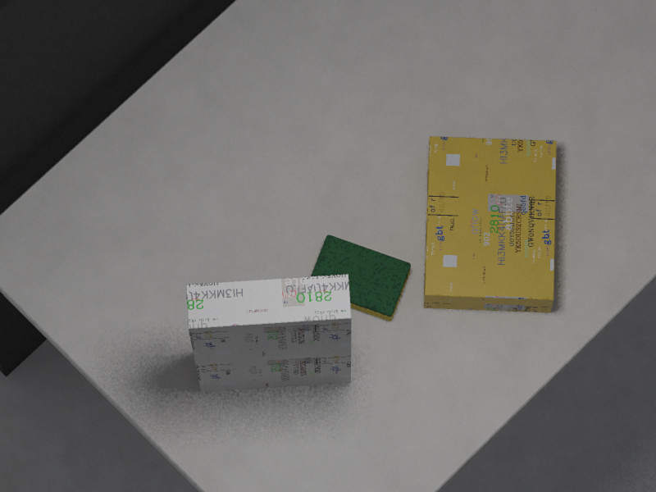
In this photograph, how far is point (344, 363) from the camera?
3.40 m

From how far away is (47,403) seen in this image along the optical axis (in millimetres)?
4197

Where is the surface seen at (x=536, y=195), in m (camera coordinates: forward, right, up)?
(3.494, 0.265, 0.064)

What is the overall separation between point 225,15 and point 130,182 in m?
0.26

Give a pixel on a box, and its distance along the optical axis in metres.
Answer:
[490,225], 3.482 metres

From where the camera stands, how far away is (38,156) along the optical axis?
3588mm

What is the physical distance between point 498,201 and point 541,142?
0.10 m

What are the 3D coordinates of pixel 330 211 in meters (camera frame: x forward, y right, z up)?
(3.552, 0.003, 0.044)

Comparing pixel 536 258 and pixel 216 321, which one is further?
pixel 536 258

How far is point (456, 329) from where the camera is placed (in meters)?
3.50

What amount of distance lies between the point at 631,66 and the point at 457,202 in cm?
31.8

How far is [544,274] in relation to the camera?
3.46 m

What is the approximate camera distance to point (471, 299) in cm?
346.7

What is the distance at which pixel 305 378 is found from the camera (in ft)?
11.32

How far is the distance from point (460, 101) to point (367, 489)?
0.53 m

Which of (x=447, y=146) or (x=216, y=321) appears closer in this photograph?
(x=216, y=321)

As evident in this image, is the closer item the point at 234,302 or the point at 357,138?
the point at 234,302

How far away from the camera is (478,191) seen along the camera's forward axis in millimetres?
3496
